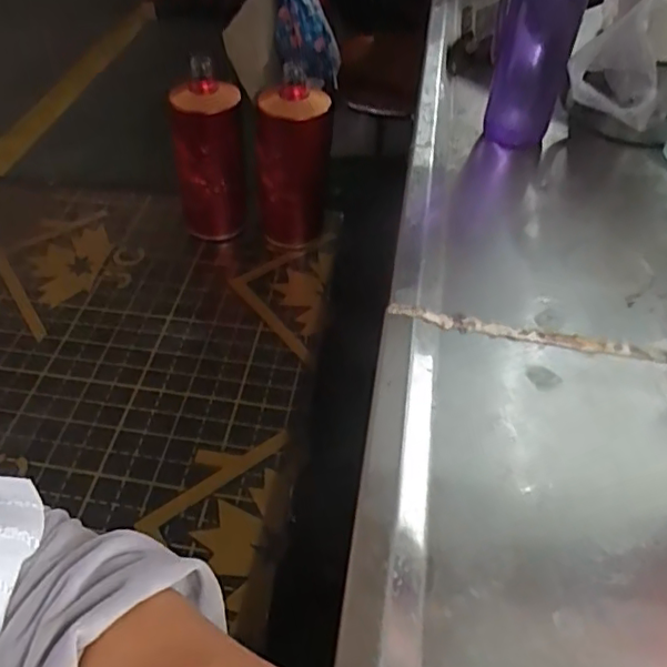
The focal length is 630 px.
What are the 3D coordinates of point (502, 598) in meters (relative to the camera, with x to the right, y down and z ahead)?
(0.097, 0.154, 0.379)

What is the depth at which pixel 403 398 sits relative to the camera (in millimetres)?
465

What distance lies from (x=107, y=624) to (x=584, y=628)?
0.878ft

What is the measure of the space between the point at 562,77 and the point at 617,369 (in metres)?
0.368

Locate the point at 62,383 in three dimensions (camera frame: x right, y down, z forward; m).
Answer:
(-0.278, 0.051, 0.627)

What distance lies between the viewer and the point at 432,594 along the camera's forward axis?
371 mm

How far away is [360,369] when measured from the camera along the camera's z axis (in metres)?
0.654

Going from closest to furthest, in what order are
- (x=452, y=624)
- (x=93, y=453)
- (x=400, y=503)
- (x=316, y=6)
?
(x=452, y=624), (x=400, y=503), (x=93, y=453), (x=316, y=6)

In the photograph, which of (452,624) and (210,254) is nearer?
(452,624)

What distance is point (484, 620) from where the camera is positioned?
369 mm

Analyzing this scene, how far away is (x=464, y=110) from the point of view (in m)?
0.831

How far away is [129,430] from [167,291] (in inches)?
7.64

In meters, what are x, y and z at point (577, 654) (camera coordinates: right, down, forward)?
(0.132, 0.176, 0.361)

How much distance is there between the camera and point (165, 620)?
0.839 feet

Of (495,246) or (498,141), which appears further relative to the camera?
(498,141)

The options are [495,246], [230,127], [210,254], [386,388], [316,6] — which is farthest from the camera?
[316,6]

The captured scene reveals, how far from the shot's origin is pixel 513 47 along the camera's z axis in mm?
684

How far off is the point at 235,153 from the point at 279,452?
35.3 centimetres

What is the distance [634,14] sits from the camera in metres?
0.629

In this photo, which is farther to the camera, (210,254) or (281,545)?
(210,254)

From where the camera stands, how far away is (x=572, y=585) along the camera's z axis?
1.274 feet

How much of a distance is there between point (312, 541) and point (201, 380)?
0.204 meters

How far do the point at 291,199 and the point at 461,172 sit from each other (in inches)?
7.76
